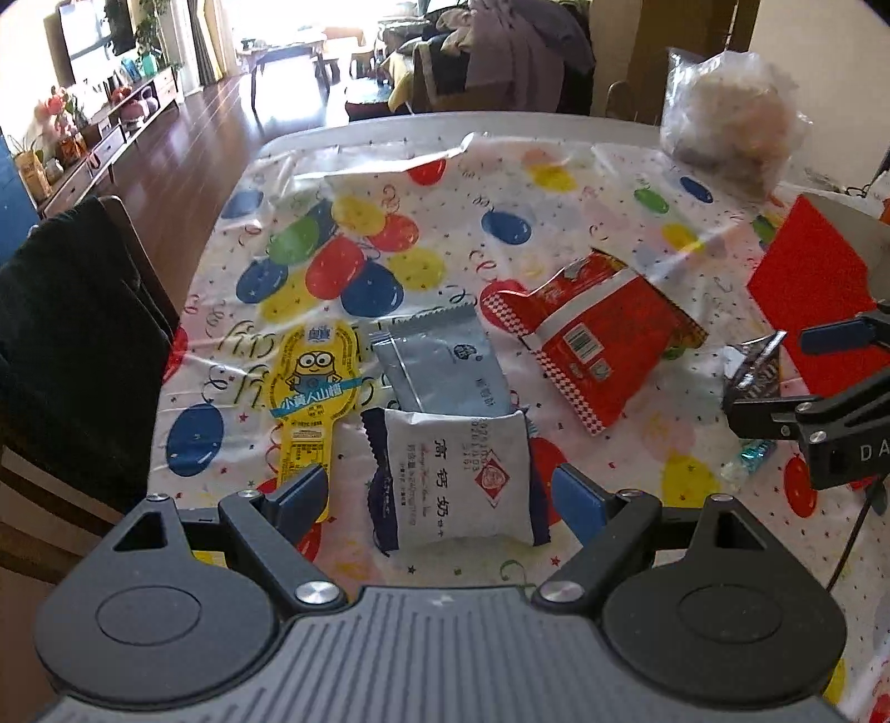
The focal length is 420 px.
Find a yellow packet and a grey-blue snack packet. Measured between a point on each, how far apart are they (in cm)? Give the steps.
Yellow packet: at (313, 382), depth ≈ 21.5 cm
Grey-blue snack packet: at (437, 357), depth ≈ 21.2 cm
Gap in the image plane ≈ 6.7 cm
Depth gap = 21.5 - 21.2 = 0.3 cm
Distance = √(gap in the image plane² + depth gap²) = √(6.7² + 0.3²) = 6.7 cm
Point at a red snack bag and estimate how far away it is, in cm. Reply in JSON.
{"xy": [598, 327], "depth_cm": 21.9}
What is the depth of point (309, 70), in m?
2.72
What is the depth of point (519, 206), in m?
0.33
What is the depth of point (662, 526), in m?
0.08
